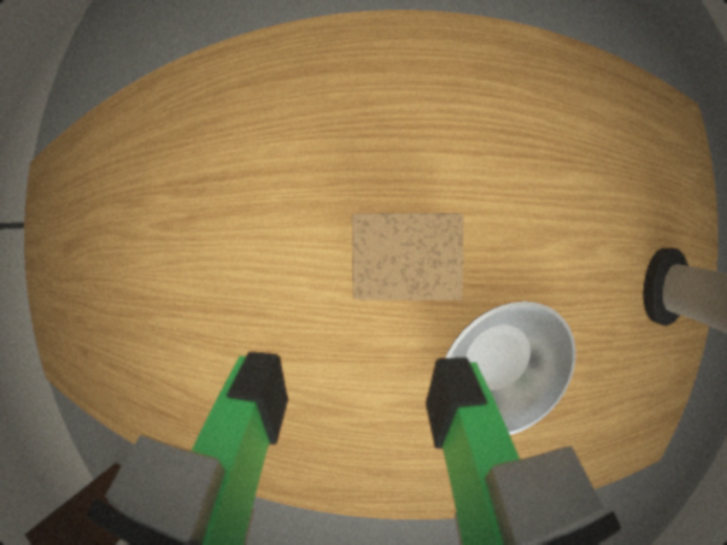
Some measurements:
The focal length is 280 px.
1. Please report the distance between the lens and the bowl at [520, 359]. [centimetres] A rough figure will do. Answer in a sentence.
The bowl at [520, 359] is at a depth of 22 centimetres.
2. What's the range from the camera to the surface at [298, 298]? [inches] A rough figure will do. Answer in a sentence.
The distance between the lens and the surface at [298, 298] is 10 inches.
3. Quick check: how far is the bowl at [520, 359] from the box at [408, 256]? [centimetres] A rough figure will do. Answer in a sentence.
The bowl at [520, 359] and the box at [408, 256] are 16 centimetres apart.
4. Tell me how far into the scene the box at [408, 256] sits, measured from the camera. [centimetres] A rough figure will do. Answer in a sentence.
The box at [408, 256] is at a depth of 16 centimetres.
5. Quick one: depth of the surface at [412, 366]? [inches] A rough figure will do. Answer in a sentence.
The surface at [412, 366] sits 9 inches from the camera.
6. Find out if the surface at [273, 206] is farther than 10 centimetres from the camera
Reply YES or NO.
YES
